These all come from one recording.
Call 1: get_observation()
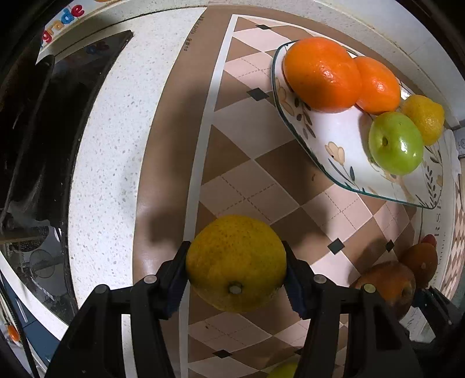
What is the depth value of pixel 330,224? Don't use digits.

thirteen centimetres

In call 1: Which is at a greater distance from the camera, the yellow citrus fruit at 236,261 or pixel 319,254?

pixel 319,254

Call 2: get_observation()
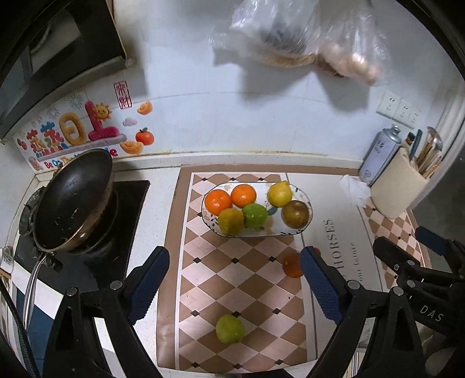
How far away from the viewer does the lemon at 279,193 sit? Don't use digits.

forty-one centimetres

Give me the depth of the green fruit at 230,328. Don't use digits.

twenty-five centimetres

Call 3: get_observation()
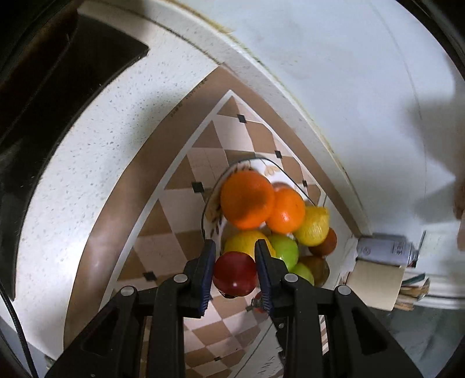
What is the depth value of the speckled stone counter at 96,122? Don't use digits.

fourteen centimetres

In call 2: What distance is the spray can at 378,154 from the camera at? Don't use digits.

forty-three centimetres

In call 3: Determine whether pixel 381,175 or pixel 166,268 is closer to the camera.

pixel 166,268

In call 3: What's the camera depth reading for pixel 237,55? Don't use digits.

nineteen centimetres

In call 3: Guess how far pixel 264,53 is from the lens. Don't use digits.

nineteen centimetres

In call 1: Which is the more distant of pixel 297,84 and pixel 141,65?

pixel 141,65

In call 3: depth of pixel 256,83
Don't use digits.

twenty-three centimetres

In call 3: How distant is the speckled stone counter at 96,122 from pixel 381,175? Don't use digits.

forty-seven centimetres

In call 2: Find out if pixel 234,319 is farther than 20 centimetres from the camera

yes

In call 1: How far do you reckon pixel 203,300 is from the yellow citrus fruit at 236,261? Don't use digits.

eight centimetres

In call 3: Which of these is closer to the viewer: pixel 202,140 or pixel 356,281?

pixel 202,140

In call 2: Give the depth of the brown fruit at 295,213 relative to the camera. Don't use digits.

thirty-seven centimetres

